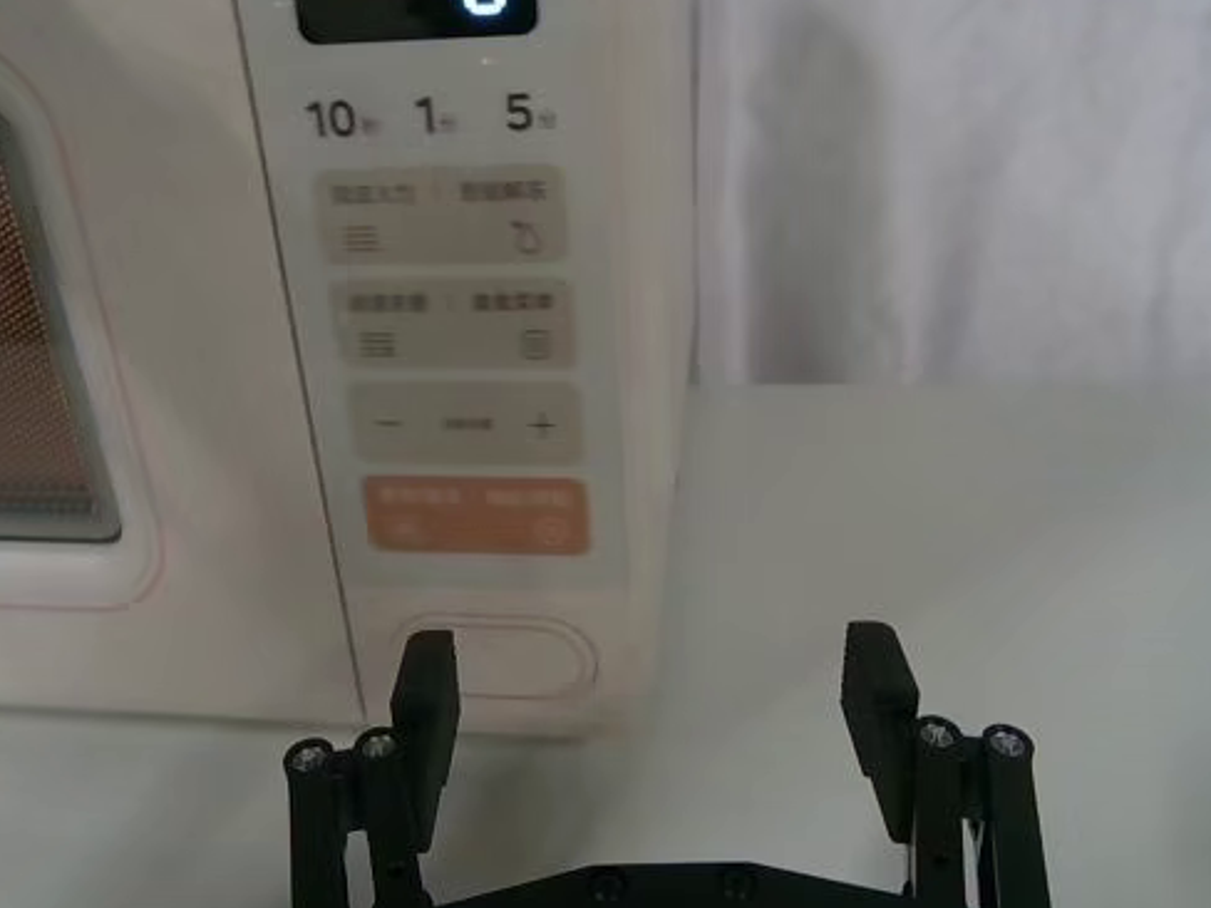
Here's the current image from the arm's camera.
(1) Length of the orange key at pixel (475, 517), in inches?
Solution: Somewhere around 2.3 in.
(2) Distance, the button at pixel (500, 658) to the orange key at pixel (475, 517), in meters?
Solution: Best guess: 0.046 m.
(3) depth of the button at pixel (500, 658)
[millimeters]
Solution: Close to 270 mm.
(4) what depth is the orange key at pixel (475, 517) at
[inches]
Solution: Depth: 9.9 in.
